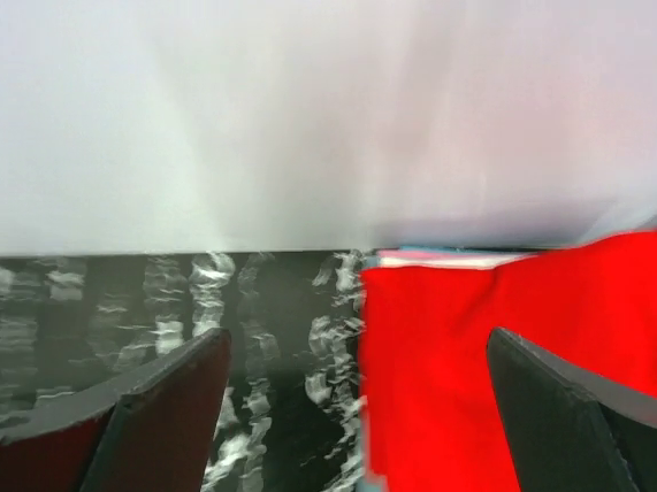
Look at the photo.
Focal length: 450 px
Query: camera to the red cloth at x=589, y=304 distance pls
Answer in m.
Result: That's 0.328 m.
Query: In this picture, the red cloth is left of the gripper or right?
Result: For the red cloth, it's right.
